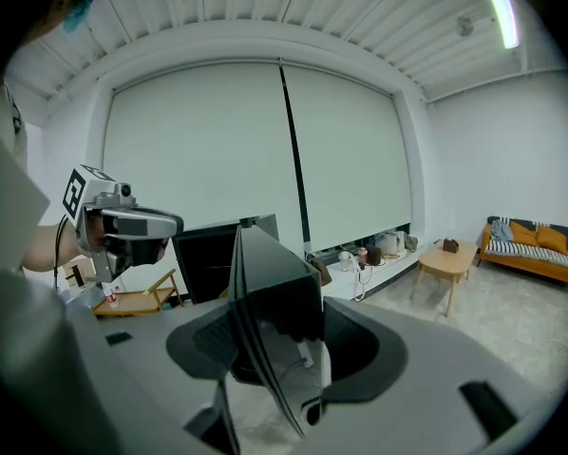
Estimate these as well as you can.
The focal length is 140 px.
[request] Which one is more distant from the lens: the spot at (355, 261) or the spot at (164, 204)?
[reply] spot at (355, 261)
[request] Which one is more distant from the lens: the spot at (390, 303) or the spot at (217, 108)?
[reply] spot at (390, 303)
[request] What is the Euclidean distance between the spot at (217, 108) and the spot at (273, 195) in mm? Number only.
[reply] 906
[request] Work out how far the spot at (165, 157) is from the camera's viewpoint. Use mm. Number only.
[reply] 887
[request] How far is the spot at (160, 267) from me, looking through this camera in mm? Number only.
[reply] 948
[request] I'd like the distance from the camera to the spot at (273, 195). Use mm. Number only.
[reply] 1183
